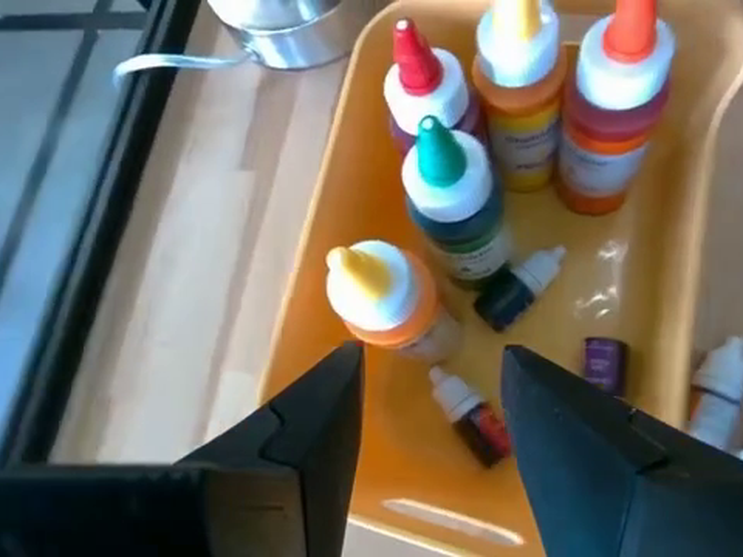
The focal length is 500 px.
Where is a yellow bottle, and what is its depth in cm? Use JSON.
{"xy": [517, 84], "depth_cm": 17.7}
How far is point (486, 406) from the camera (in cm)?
22.7
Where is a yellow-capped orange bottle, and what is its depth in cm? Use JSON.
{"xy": [381, 299], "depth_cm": 15.4}
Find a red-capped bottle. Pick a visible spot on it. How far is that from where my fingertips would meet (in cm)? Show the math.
Where the fingertips would meet: pixel (443, 369), depth ≈ 11.0 cm
Red-capped bottle: pixel (417, 81), depth ≈ 16.5 cm
Ahead = object depth - fingertip depth = 16.5 - 11.0 = 5.5 cm
Right of the fingertips ≈ -0.3 cm
Down from the fingertips ≈ -8.5 cm
Total distance = √(ahead² + right² + down²) = √(5.5² + (-0.3)² + (-8.5)²) = 10.1 cm
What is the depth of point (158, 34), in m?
0.341
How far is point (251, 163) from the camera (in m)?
0.309
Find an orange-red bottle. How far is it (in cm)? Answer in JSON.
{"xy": [613, 109], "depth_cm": 16.9}
